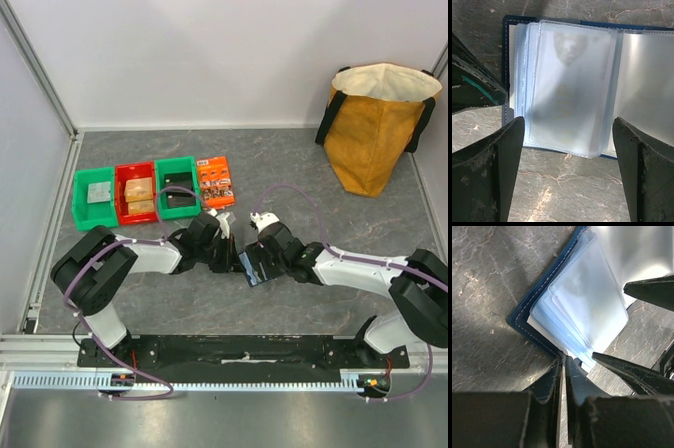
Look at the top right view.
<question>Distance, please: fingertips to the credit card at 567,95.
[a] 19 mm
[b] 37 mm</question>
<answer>[a]</answer>
